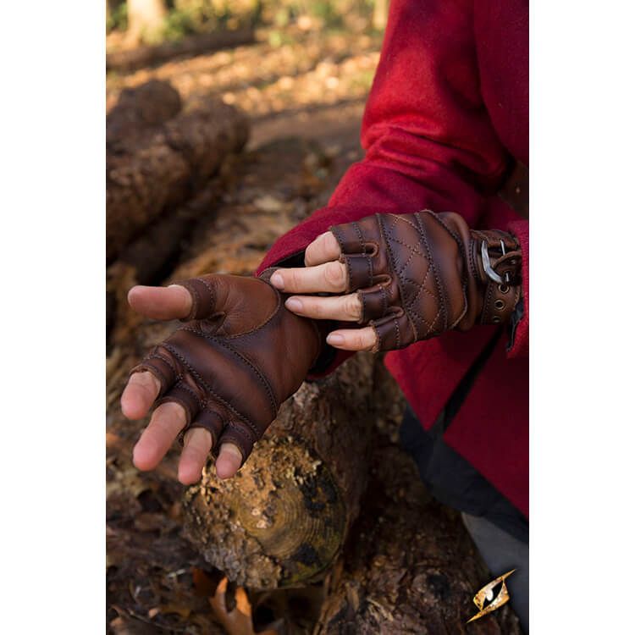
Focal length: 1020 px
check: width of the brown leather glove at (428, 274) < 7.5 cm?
No.
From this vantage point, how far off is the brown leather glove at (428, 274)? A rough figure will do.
About 87 cm.
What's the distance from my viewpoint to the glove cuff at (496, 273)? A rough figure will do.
About 89 cm.
